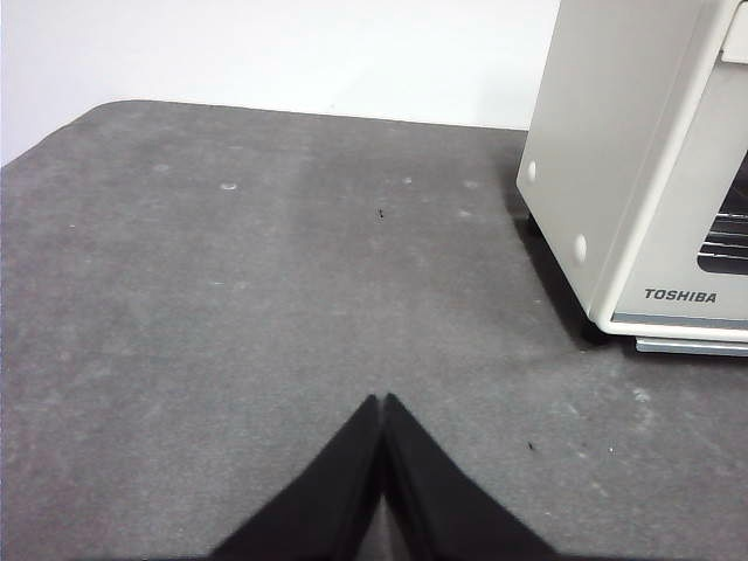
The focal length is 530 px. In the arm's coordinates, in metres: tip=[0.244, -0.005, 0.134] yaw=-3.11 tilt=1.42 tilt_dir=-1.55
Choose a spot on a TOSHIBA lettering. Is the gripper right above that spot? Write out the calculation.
TOSHIBA lettering: at (678, 296)
Where the gripper would land: below the picture
Gap right in the picture ≈ 0.168 m
Gap up in the picture ≈ 0.163 m
Picture right, in the arm's axes = (cos(yaw), sin(yaw)) = (cos(-3.11), sin(-3.11)) = (-1.000, -0.032)
Picture up, in the arm's axes = (-sin(yaw), cos(yaw)) = (0.032, -1.000)
Move = gap right × picture right + gap up × picture up = 0.168 × (-1.000, -0.032) + 0.163 × (0.032, -1.000) = (-0.163, -0.168) m
Goal = tip + move = (0.244, -0.005) + (-0.163, -0.168) = (0.081, -0.173) m
Length of the move = √((-0.163)² + (-0.168)²) = 0.234 m
Lined up (within 0.02 m)? 0.234 ≥ 0.02, so no
